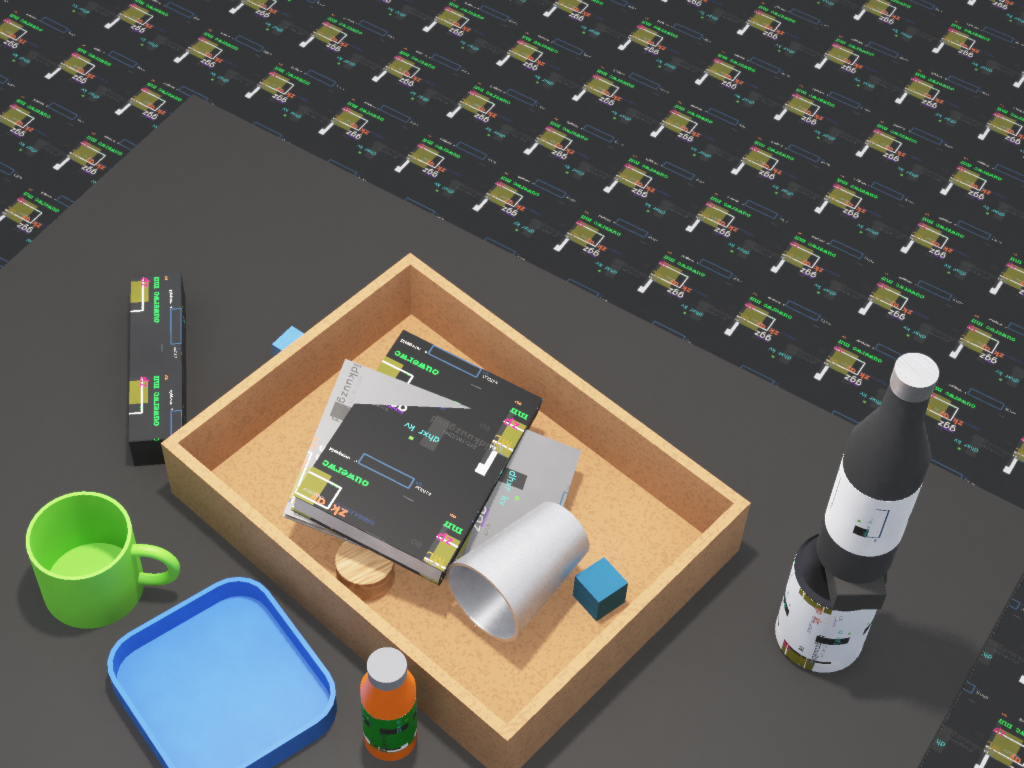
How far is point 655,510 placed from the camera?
1574 millimetres

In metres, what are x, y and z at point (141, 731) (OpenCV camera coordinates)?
(-0.295, 0.277, 1.423)

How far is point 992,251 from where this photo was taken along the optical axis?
3.011 metres

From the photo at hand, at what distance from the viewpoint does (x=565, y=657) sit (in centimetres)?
148.2

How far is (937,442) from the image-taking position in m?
2.765

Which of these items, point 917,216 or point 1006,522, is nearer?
point 1006,522

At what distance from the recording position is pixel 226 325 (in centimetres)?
168.9

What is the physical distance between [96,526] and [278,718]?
0.233m

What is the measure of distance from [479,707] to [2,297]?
25.83 inches

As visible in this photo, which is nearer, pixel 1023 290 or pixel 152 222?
pixel 152 222

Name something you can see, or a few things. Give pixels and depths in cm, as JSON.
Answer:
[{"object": "mug", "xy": [85, 549], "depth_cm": 153.0}, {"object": "cylinder", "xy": [364, 571], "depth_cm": 149.4}]

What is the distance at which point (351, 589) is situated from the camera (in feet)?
4.912

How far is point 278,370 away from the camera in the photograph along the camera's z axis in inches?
61.91

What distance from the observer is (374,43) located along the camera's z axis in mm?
3276

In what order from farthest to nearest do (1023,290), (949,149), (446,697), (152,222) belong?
(949,149)
(1023,290)
(152,222)
(446,697)

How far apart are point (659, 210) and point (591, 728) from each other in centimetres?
170.8

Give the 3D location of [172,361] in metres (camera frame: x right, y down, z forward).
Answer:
(-0.307, -0.020, 1.613)

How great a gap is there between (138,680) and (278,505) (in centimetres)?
20.0
